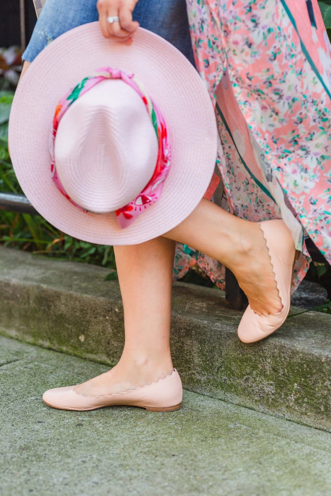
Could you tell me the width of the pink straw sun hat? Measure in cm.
37
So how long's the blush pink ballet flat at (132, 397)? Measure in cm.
25
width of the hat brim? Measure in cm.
36
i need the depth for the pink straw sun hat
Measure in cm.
126
